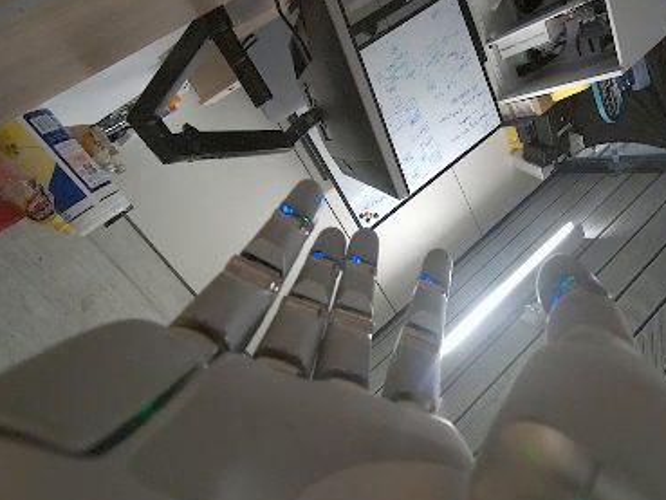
Hey, which is nearer the camera, the spot at pixel x=641, y=136 or the spot at pixel x=44, y=116? Reply in plain English. The spot at pixel x=44, y=116.
In this image, is the spot at pixel x=555, y=87 over 0.85 metres away from the camera? yes
Compared with the spot at pixel x=648, y=233, is the spot at pixel x=538, y=147 farther from the camera? yes
How far away from the viewer does the spot at pixel x=148, y=6 sit? Reply in plain English. 0.52 metres, roughly.
